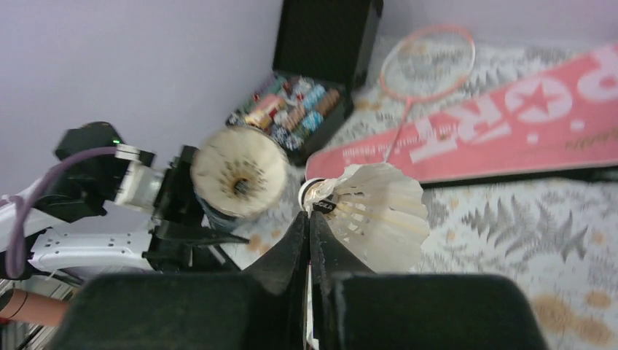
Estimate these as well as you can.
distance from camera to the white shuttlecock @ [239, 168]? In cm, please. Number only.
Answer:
24.2
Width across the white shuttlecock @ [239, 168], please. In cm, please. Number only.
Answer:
6.6
